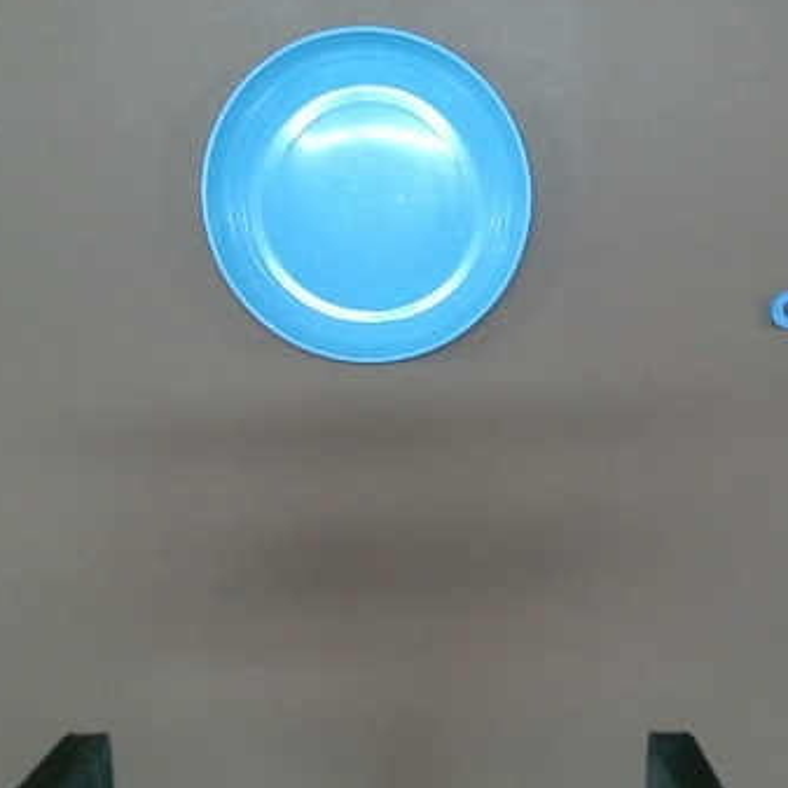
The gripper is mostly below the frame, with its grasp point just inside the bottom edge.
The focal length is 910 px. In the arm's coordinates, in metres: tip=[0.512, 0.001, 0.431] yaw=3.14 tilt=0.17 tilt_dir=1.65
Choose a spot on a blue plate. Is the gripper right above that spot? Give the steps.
Blue plate: at (368, 176)
Where the gripper would land: (413, 341)
Error right in the picture: about -0.025 m
Error up in the picture: about 0.100 m
Picture right, in the arm's axes = (cos(yaw), sin(yaw)) = (cos(3.14), sin(3.14)) = (-1.000, 0.002)
Picture up, in the arm's axes = (-sin(yaw), cos(yaw)) = (-0.002, -1.000)
Move = error right * picture right + error up * picture up = -0.025 * (-1.000, 0.002) + 0.100 * (-0.002, -1.000) = (0.025, -0.100) m
New position = tip + move = (0.512, 0.001) + (0.025, -0.100) = (0.537, -0.099) m
Length of the move = sqrt(0.025^2 + (-0.100)^2) = 0.103 m
Lined up (within 0.02 m)? 0.103 >= 0.02, so no
